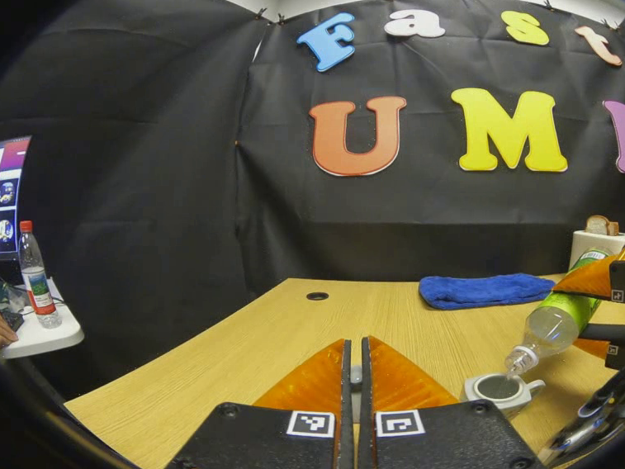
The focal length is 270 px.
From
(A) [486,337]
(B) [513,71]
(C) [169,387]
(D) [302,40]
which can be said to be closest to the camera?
(C) [169,387]

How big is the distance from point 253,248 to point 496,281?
778 mm

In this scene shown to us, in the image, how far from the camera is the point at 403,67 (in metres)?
0.702

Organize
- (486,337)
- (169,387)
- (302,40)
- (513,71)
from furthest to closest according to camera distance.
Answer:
(302,40), (513,71), (486,337), (169,387)

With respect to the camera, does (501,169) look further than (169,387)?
Yes

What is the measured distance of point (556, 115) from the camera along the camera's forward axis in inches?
17.98

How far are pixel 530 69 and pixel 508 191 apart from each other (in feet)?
1.728

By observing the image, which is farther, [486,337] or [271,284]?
[271,284]

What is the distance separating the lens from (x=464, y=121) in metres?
0.622

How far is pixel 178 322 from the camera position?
0.745 meters

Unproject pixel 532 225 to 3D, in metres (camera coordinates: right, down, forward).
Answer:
(0.603, -0.028, 0.545)

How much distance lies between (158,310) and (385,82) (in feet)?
3.683

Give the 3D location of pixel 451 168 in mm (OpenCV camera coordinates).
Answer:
(389, -217, 653)

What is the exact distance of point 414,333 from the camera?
39.6cm

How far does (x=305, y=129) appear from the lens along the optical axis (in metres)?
0.853

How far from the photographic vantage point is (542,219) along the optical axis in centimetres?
52.8

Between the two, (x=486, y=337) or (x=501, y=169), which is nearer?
(x=486, y=337)

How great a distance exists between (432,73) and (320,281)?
85.9 cm

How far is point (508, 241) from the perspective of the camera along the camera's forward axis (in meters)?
0.583

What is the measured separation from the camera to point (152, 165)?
67.8 cm

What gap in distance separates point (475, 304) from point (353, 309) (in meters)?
0.266

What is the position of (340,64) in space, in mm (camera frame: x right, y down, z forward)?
(78, -734, 809)

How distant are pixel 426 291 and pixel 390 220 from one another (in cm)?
27.8
